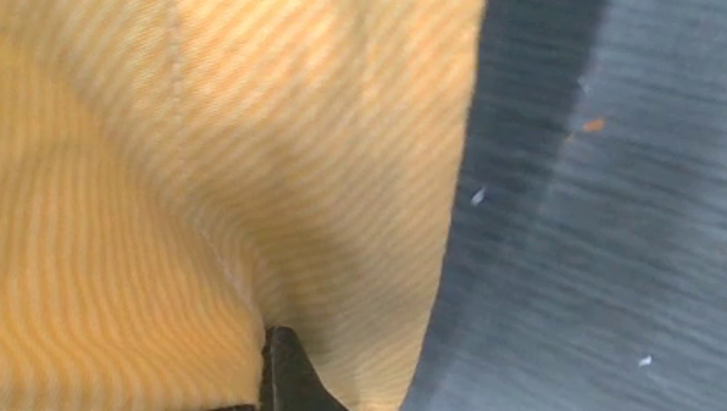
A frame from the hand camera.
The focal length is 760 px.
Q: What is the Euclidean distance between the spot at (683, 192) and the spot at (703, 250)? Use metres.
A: 0.012 m
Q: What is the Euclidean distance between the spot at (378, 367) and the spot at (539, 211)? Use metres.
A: 0.049 m
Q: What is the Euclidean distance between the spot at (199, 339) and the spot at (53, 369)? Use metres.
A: 0.024 m
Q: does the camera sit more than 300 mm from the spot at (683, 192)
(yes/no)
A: no
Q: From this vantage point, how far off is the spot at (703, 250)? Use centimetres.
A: 15.6 cm
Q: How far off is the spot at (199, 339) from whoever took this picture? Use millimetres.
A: 113 mm
